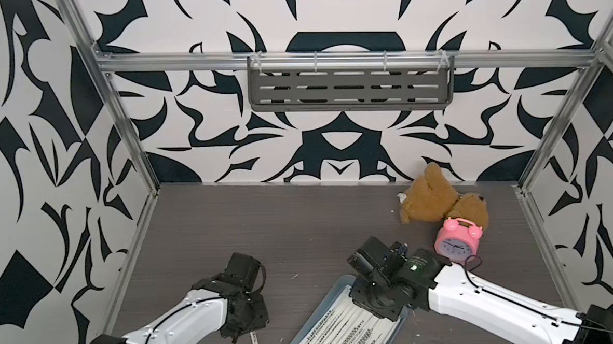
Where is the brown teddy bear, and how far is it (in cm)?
(433, 197), 107.9 cm
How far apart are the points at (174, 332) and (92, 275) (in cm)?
57.8
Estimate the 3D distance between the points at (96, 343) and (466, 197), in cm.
91.7
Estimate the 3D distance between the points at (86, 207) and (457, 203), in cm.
94.2
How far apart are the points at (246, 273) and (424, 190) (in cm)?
57.2
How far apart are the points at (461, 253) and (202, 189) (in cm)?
81.3
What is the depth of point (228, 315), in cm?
64.2
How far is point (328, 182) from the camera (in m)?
1.272
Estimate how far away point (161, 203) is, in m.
1.200
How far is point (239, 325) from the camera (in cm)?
78.0
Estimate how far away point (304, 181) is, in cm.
126.5
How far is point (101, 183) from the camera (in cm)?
100.4
